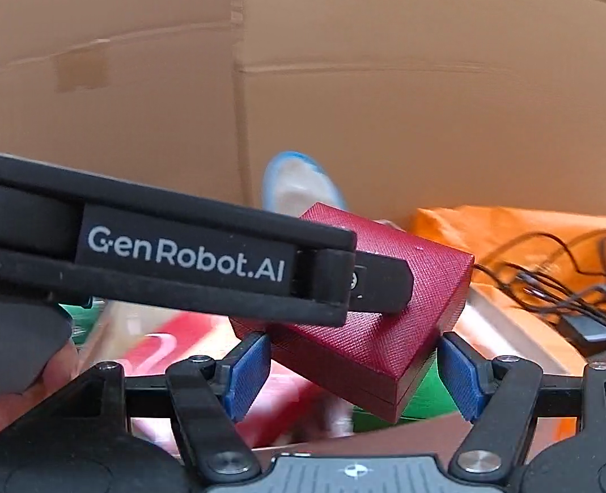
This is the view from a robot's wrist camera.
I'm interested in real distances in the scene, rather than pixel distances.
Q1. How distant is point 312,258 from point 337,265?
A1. About 0.006 m apart.

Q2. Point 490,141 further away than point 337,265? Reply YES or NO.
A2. YES

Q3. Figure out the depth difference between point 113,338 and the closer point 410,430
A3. Close to 0.111 m.

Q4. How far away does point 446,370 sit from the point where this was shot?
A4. 0.116 m or so.

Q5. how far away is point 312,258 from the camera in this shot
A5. 0.091 m or so.

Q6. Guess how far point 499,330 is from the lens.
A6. Its depth is about 0.237 m.

